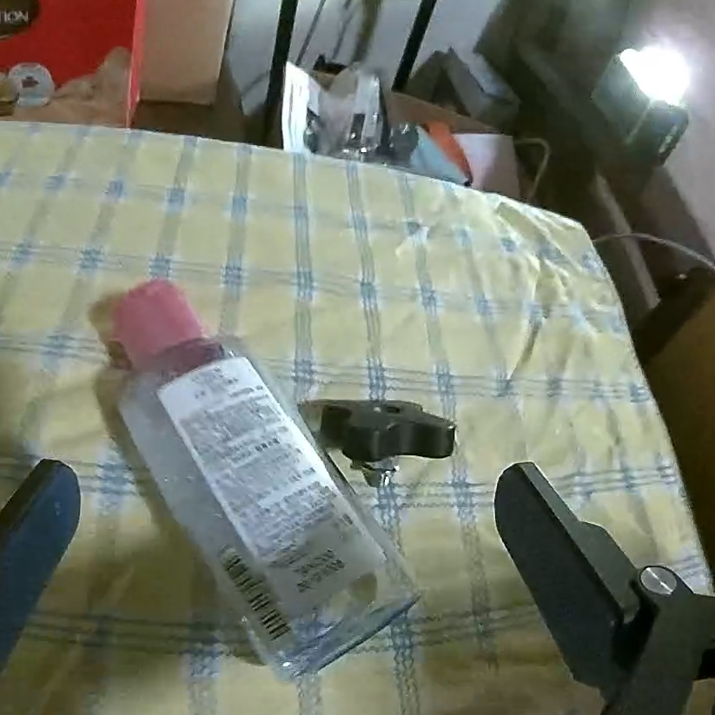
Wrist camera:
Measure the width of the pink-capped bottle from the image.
4.2 centimetres
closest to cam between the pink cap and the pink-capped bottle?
the pink-capped bottle
